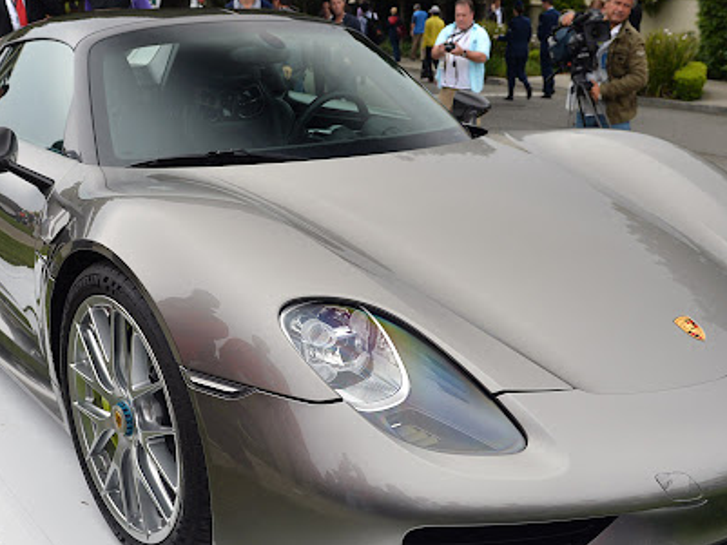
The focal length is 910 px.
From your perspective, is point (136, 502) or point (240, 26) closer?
point (136, 502)

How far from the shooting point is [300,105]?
3.00 meters

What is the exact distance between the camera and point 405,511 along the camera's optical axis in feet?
5.37

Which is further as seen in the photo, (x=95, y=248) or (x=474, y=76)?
(x=474, y=76)

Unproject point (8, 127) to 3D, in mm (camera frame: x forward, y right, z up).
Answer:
(2931, -1137, 462)

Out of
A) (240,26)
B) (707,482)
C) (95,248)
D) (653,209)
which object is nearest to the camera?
(707,482)

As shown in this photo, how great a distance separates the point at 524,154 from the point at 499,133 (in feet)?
1.17

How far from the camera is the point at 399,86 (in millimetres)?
3301

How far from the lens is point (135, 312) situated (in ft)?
6.89

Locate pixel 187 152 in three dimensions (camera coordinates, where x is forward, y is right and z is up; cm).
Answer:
(265, -51, 34)

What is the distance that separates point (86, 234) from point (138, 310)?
324mm

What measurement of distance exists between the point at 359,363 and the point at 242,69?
1500mm

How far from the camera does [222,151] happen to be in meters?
2.68

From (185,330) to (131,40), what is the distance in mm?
1415

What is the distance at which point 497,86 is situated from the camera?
18.4 meters

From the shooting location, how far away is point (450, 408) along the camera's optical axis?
177 centimetres

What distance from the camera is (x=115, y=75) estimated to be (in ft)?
9.34

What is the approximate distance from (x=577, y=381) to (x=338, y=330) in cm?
50

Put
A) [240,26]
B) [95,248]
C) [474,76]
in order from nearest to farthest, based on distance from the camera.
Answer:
1. [95,248]
2. [240,26]
3. [474,76]

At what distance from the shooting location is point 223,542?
1900 millimetres

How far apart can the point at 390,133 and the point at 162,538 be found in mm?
1477

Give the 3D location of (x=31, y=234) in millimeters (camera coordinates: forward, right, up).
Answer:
(2635, -959, 109)

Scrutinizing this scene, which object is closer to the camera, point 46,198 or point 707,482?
point 707,482
